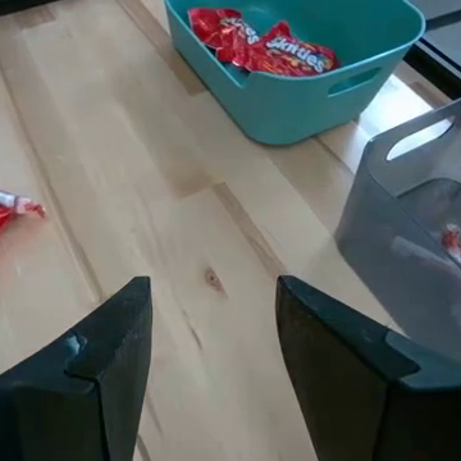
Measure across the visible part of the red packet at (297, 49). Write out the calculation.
True span ≈ 7.1 cm
Edges: (255, 44), (334, 55)
Span in pixels = sqrt((334 - 255)^2 + (55 - 44)^2) = 80 px
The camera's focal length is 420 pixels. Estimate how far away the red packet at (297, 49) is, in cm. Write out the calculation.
Depth = focal length * true span / span in pixels = 420 * 7.1 / 80 = 37.3 cm
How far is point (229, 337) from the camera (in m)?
0.255
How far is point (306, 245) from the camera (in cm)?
29.0
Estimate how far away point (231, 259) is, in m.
0.284
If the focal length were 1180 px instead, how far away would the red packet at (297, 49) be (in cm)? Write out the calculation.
Depth = focal length * true span / span in pixels = 1180 * 7.1 / 80 = 104.7 cm
